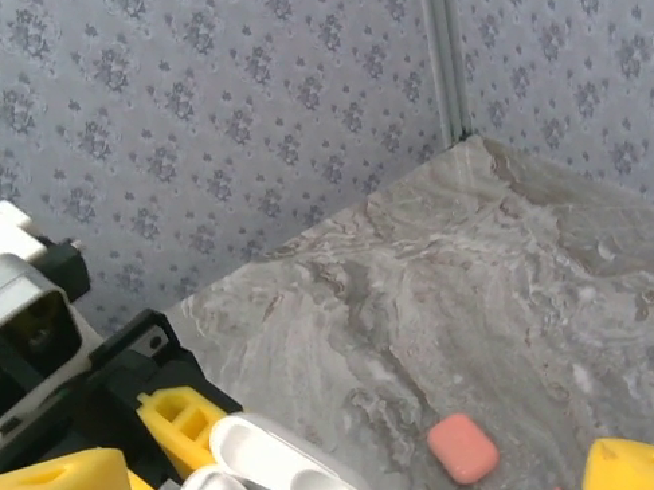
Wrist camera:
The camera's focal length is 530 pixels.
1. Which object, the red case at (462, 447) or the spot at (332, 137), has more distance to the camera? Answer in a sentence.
Of the red case at (462, 447) and the spot at (332, 137), the one farther from the camera is the spot at (332, 137).
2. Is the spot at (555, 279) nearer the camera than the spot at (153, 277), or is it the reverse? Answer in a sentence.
Of the spot at (555, 279) and the spot at (153, 277), the shallower in depth is the spot at (555, 279).
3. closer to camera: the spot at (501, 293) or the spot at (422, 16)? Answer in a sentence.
In the depth comparison of the spot at (501, 293) and the spot at (422, 16), the closer one is the spot at (501, 293).
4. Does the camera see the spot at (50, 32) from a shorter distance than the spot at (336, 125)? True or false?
True.
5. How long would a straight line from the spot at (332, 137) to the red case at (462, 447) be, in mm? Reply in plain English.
Straight-line distance, the spot at (332, 137) to the red case at (462, 447): 533 mm.
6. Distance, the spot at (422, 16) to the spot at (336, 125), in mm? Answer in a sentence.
The actual distance between the spot at (422, 16) and the spot at (336, 125) is close to 212 mm.
